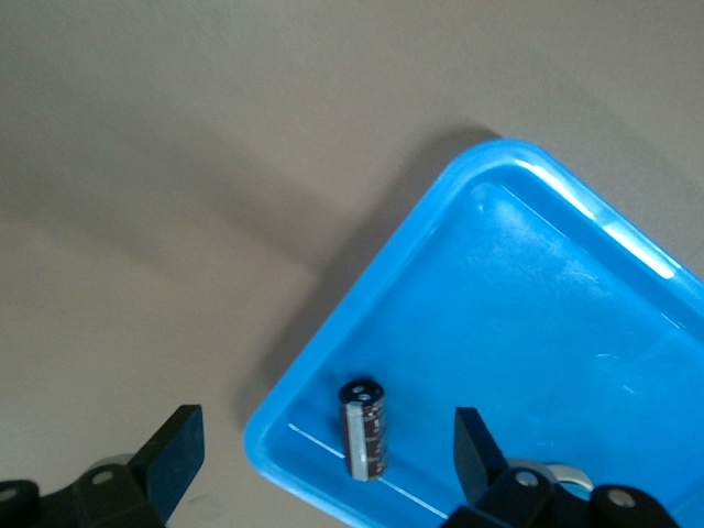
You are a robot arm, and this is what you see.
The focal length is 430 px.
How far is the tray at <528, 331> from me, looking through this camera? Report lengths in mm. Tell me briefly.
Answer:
The tray at <528, 331> lies at roughly 275 mm from the camera.
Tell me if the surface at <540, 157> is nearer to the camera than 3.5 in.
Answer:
no
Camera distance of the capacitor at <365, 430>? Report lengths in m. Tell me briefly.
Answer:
Looking through the camera, the capacitor at <365, 430> is about 0.269 m away.
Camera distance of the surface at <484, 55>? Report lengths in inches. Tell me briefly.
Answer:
The surface at <484, 55> lies at roughly 8.9 in from the camera.
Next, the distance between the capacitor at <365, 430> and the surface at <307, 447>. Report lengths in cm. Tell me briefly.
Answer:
The straight-line distance between the capacitor at <365, 430> and the surface at <307, 447> is 5.6 cm.
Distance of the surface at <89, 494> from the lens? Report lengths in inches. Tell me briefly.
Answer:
The estimated depth of the surface at <89, 494> from the camera is 3.9 in.
